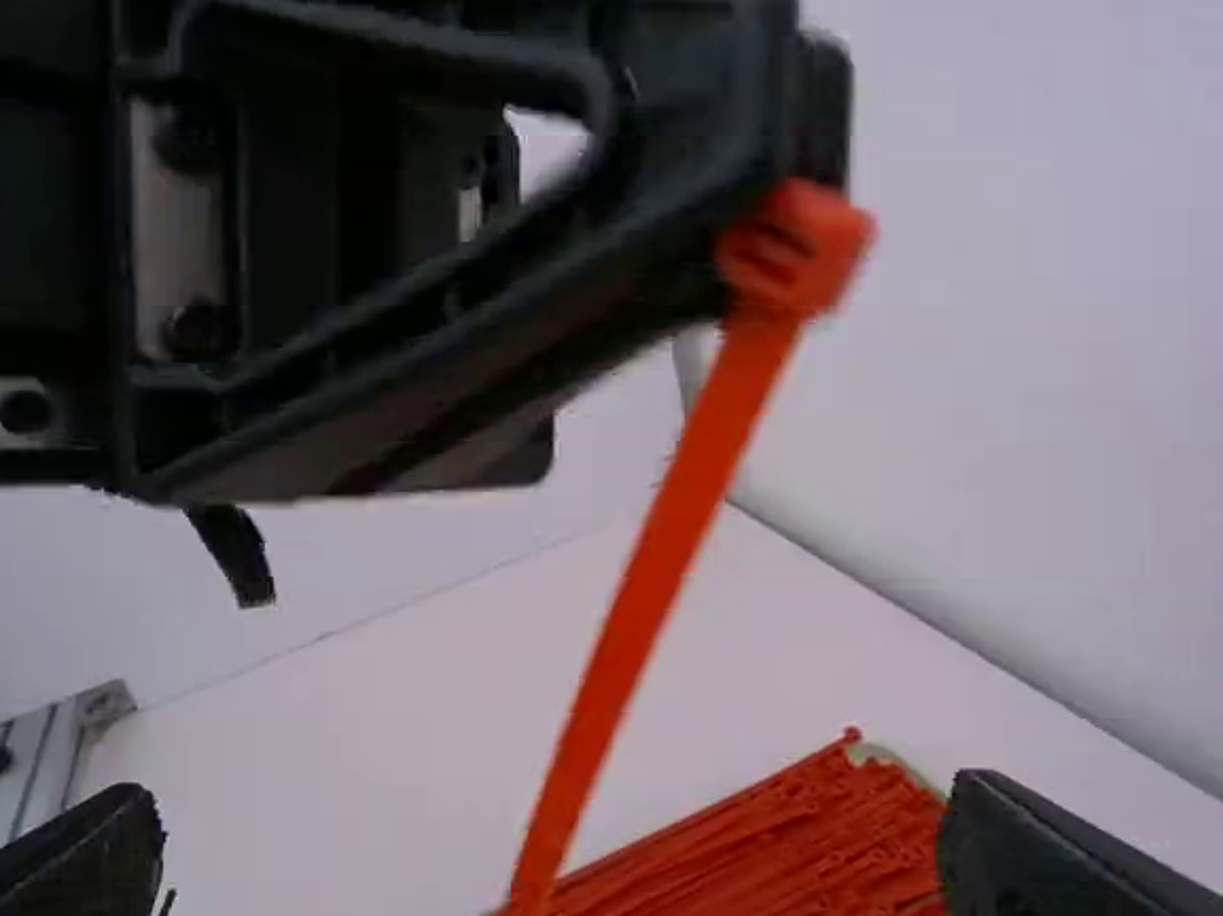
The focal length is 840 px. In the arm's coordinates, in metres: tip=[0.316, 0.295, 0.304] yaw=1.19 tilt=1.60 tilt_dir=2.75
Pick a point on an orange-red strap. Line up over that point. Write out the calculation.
Orange-red strap: at (787, 259)
Going straight down, the gripper lands at: (553, 823)
Gap right in the image ~ 0.031 m
Gap up in the image ~ -0.009 m (measured in the arm's xy plane; from this camera angle, the point appears above the landing spot)
Image right, in the arm's axes = (cos(yaw), sin(yaw)) = (cos(1.19), sin(1.19)) = (0.372, 0.928)
Image up, in the arm's axes = (-sin(yaw), cos(yaw)) = (-0.928, 0.372)
Move = gap right * image right + gap up * image up = 0.031 * (0.372, 0.928) + (-0.009) * (-0.928, 0.372) = (0.020, 0.025) m
Target = tip + move = (0.316, 0.295) + (0.020, 0.025) = (0.336, 0.320) m
Distance to move = sqrt(0.020**2 + 0.025**2) = 0.032 m
Lined up to begin with (within 0.02 m)? 0.032 >= 0.02, so no
